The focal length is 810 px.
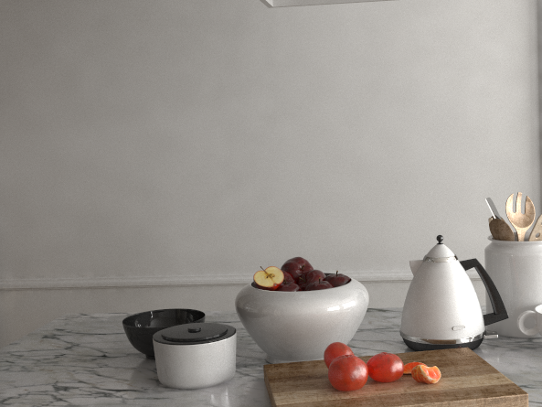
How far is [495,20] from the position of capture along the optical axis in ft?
9.83

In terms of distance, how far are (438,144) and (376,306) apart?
26.7 inches

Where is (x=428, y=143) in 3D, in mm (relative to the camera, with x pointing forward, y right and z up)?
(3081, 603, 232)

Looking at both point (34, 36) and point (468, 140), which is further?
point (34, 36)

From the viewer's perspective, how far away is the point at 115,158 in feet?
10.8

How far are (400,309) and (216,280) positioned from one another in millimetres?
1330

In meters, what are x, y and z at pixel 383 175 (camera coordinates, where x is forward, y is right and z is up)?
(3.12, 0.44, 0.11)

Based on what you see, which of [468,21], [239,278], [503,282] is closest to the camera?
[503,282]

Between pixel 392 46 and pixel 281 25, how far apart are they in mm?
434

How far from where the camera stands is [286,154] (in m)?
3.18

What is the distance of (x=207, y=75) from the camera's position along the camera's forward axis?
3.20m

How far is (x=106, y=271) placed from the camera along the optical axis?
335 cm

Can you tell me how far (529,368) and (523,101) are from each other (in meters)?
1.72

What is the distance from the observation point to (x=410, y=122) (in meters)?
3.08

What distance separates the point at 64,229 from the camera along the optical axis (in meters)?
3.36

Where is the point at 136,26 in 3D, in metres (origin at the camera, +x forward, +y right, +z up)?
(3.23, -0.53, 0.69)

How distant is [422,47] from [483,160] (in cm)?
49

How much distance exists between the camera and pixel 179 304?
3307 mm

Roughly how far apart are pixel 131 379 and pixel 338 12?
1924mm

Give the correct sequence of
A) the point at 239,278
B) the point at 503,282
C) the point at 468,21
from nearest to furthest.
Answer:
the point at 503,282, the point at 468,21, the point at 239,278

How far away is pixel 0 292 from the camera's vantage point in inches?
135

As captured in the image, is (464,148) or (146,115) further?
(146,115)

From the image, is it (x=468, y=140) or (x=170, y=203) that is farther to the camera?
(x=170, y=203)
